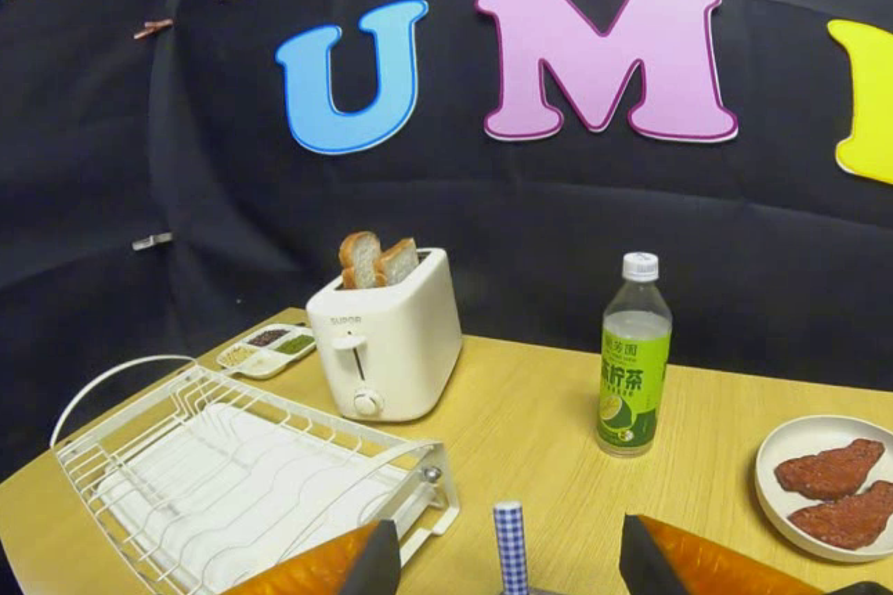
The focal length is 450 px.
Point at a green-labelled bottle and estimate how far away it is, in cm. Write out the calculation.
Position in the image: (635, 363)
Endpoints: (601, 350), (668, 354)
Apparent span = √((668 - 601)² + (354 - 350)²) = 67 px
True span ≈ 5.4 cm
Distance from the camera = focal length · true span / apparent span = 450 · 5.4 / 67 = 36.3 cm
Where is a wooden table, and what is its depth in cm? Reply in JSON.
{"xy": [501, 436], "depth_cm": 44.7}
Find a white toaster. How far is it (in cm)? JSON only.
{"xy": [386, 343], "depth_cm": 42.2}
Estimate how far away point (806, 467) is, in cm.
33.2
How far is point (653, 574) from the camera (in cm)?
10.7
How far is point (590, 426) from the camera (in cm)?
45.1
